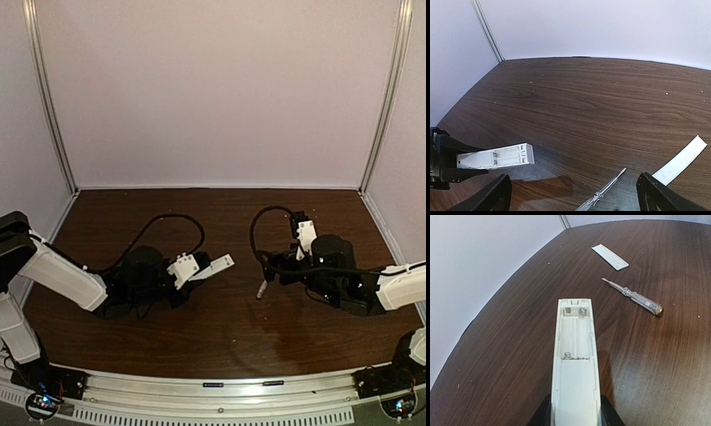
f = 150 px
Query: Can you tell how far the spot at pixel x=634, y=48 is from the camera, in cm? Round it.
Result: 45 cm, roughly.
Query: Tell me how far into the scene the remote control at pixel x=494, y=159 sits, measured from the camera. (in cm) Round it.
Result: It's about 19 cm away.
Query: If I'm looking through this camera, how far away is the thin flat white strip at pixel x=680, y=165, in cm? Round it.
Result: Around 19 cm.
